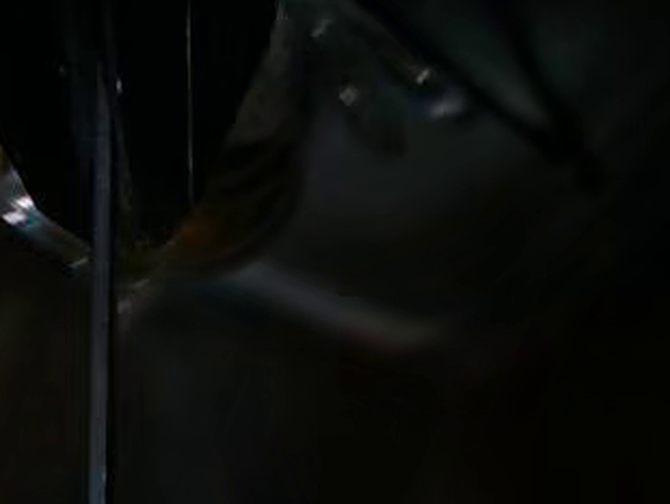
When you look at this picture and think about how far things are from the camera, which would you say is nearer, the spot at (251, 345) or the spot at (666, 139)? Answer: Closer: the spot at (666, 139)
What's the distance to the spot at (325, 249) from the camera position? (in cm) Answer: Maybe 43.6 cm.
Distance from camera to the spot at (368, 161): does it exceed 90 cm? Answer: no
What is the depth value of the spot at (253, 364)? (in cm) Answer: Its depth is about 43.1 cm.
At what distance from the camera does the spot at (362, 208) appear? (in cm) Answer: The spot at (362, 208) sits about 42.1 cm away.
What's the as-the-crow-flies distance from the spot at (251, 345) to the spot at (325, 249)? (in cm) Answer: approx 6.1 cm
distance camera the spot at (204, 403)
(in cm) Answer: Roughly 41.1 cm from the viewpoint.
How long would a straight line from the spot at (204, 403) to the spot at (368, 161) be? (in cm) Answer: Around 13.8 cm.
